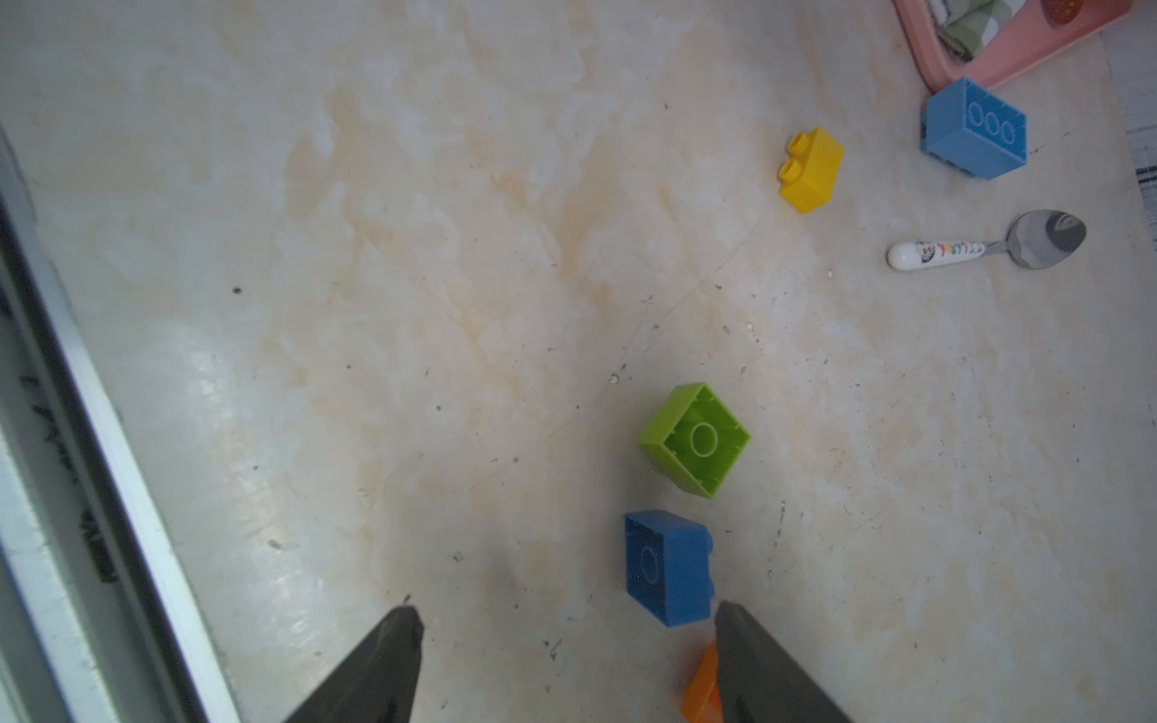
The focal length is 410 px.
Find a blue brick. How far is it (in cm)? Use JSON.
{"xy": [669, 543], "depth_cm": 14.2}
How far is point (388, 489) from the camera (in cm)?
14.1
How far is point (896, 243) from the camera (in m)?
0.240
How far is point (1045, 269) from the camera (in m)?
0.276
